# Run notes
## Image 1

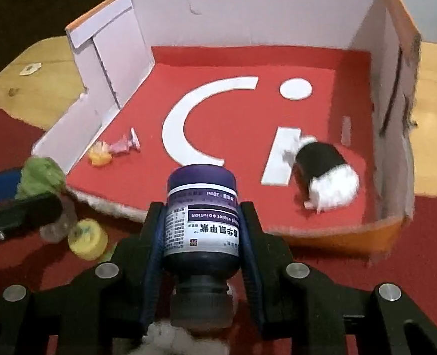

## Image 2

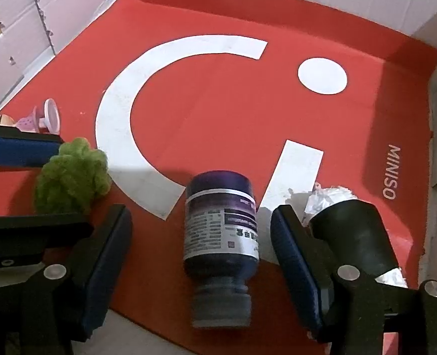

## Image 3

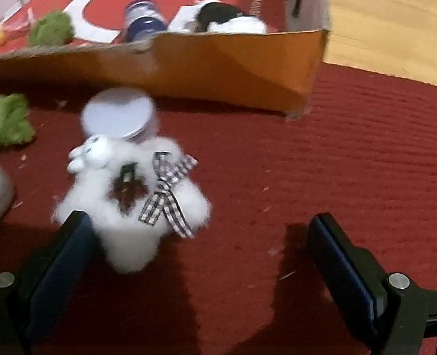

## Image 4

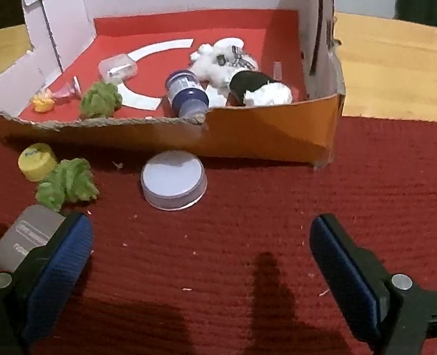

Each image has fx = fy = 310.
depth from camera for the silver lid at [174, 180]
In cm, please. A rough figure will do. 18 centimetres
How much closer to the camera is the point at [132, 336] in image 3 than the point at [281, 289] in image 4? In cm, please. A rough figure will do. 4 centimetres
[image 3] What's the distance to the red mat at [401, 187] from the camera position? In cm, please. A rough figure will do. 15 centimetres
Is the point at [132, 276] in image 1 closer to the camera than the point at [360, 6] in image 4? Yes
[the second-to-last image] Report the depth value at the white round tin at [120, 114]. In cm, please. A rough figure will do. 14 centimetres
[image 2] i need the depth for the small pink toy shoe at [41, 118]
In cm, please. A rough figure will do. 16 centimetres
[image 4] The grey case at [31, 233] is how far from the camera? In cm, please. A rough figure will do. 14 centimetres
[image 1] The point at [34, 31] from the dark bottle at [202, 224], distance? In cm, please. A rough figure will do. 133 centimetres
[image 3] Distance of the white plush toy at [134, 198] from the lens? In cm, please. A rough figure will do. 12 centimetres
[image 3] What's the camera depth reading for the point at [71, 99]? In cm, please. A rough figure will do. 16 centimetres
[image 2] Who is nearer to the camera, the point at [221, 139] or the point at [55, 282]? The point at [55, 282]
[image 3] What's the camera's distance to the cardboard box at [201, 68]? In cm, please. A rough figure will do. 13 centimetres
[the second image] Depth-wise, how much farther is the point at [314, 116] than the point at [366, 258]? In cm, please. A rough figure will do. 7 centimetres
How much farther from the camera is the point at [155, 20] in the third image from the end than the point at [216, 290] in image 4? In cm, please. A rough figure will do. 7 centimetres
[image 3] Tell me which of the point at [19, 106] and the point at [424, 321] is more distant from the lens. The point at [19, 106]
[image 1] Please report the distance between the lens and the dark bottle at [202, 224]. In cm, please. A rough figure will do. 10 centimetres
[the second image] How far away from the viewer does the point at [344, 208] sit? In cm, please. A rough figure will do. 11 centimetres
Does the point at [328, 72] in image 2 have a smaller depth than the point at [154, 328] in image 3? No
